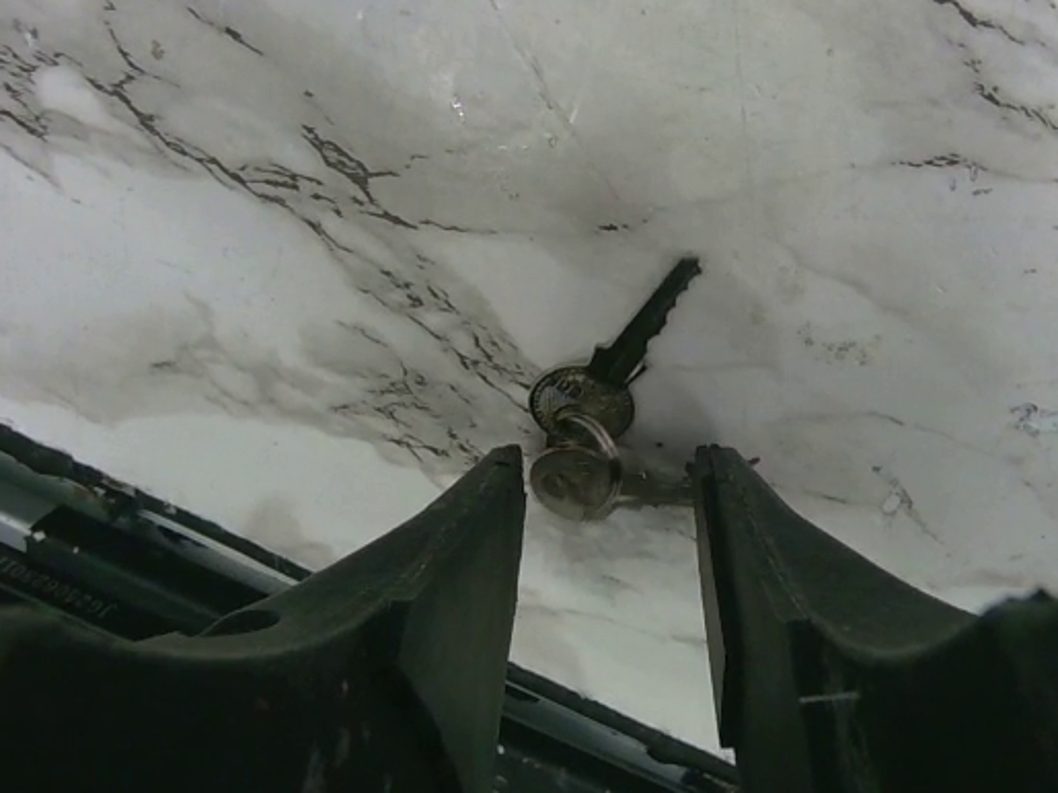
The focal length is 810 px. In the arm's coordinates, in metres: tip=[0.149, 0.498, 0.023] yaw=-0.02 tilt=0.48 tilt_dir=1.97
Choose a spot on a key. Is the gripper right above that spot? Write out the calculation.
Key: at (594, 391)
Spot straight below the gripper: (621, 450)
Error right in the picture ≈ -0.005 m
Error up in the picture ≈ 0.012 m
Picture right, in the arm's axes = (cos(yaw), sin(yaw)) = (cos(-0.02), sin(-0.02)) = (1.000, -0.020)
Picture up, in the arm's axes = (-sin(yaw), cos(yaw)) = (0.020, 1.000)
Move = error right × picture right + error up × picture up = -0.005 × (1.000, -0.020) + 0.012 × (0.020, 1.000) = (-0.005, 0.012) m
Target = tip + move = (0.149, 0.498) + (-0.005, 0.012) = (0.144, 0.510) m
Distance to move = √((-0.005)² + 0.012²) = 0.013 m
Lined up (within 0.02 m)? 0.013 < 0.02, so yes
